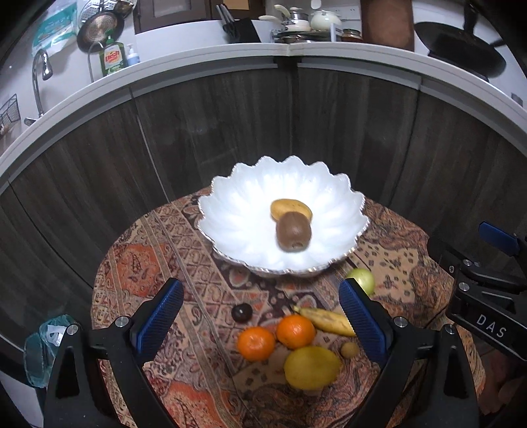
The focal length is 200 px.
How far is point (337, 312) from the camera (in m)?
0.250
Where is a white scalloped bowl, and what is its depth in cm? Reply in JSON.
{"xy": [238, 223], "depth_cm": 37.3}
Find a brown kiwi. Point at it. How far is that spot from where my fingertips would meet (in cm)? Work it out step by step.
Where the fingertips would meet: pixel (260, 275), depth ≈ 13.1 cm
Brown kiwi: pixel (293, 229), depth ≈ 30.1 cm
Forward = object depth - fingertip depth = 30.1 - 13.1 = 17.0 cm
Right of the fingertips ≈ 4.9 cm
Down from the fingertips ≈ -2.5 cm
Straight-line distance = √(forward² + right² + down²) = √(17.0² + 4.9² + (-2.5)²) = 17.9 cm
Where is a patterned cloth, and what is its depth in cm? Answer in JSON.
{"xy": [207, 387], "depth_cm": 18.4}
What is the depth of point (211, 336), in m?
0.236
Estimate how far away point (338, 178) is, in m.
0.373
